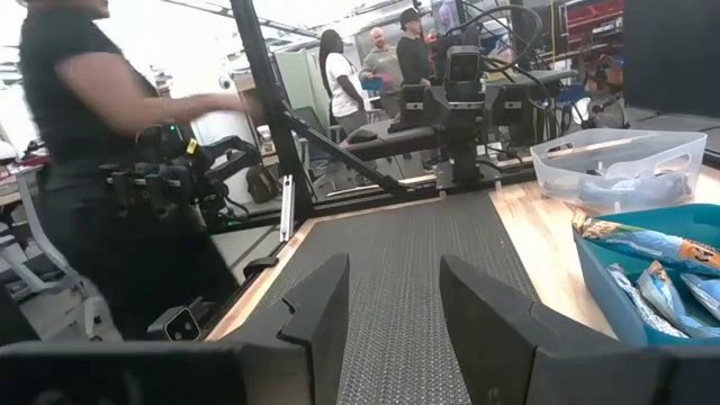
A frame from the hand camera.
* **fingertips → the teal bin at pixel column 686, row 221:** 389 mm
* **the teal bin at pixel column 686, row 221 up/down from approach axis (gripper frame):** down 82 mm
